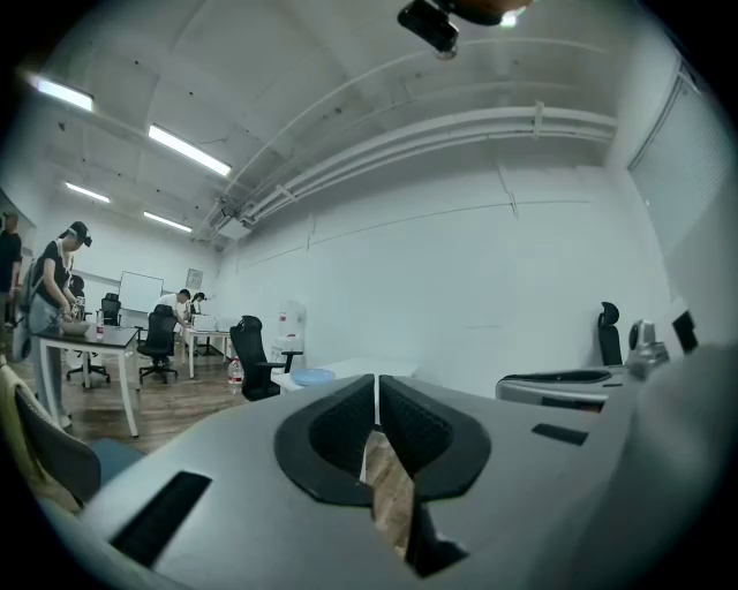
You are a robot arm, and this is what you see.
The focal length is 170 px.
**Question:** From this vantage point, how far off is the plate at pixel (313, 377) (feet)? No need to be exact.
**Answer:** 3 feet.

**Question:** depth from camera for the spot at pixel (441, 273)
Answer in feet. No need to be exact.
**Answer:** 5 feet.

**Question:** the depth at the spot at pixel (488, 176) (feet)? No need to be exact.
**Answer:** 4 feet.

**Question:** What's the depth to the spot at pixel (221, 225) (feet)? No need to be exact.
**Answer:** 9 feet.

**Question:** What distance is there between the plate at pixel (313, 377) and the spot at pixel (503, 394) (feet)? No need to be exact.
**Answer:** 3 feet.

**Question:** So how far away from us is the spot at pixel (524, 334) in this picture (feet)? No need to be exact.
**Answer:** 3 feet.

